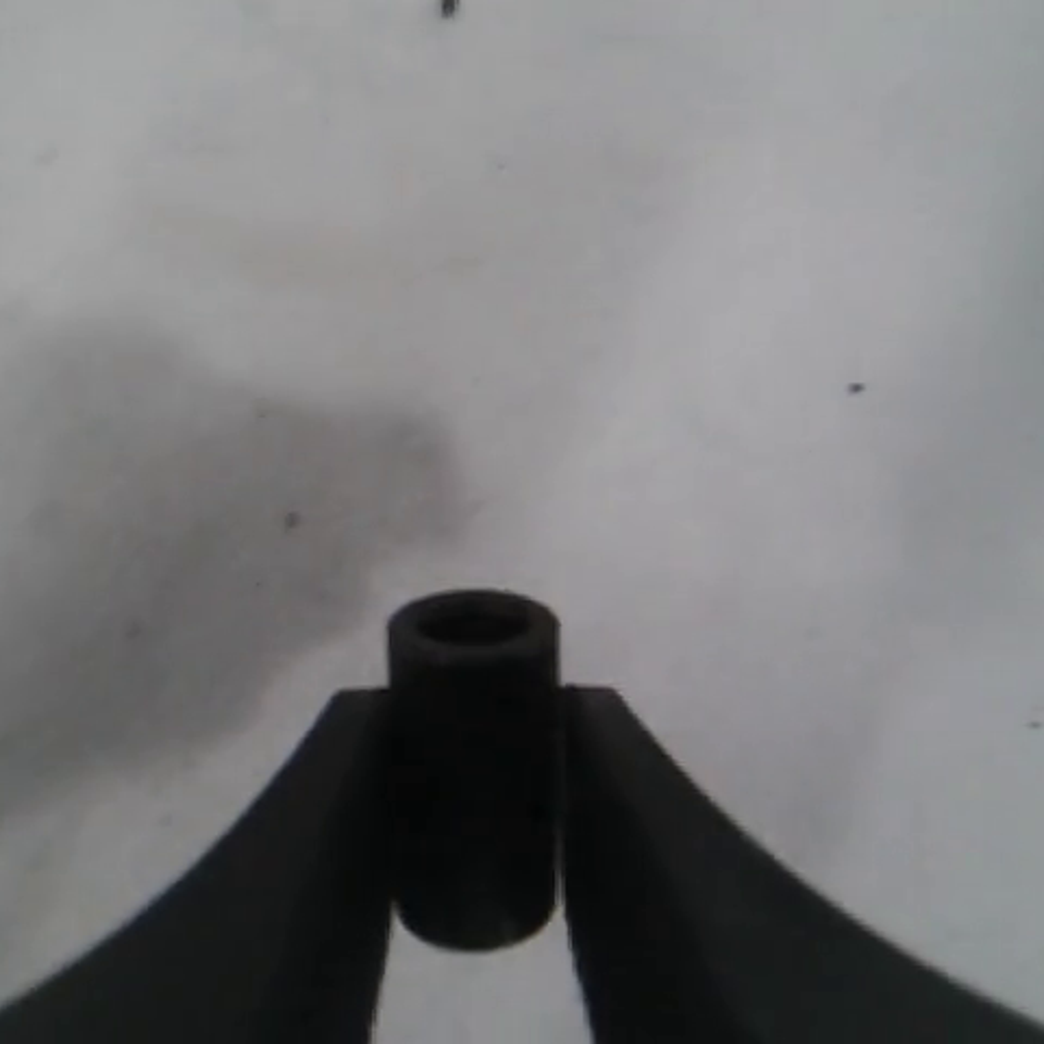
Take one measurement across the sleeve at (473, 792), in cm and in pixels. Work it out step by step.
Actual size: about 3.8 cm
Edge pixels: (473, 590), (473, 951)
Size in the image = 951 - 590 = 361 px
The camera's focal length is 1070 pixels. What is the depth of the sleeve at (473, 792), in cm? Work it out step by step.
Distance = focal length * actual size / size in the image = 1070 * 3.8 / 361 = 11.3 cm
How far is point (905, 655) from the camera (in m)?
0.217
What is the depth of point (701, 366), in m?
0.199
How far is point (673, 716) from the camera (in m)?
0.198
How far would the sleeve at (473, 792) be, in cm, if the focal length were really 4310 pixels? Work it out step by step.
Distance = focal length * actual size / size in the image = 4310 * 3.8 / 361 = 45.4 cm
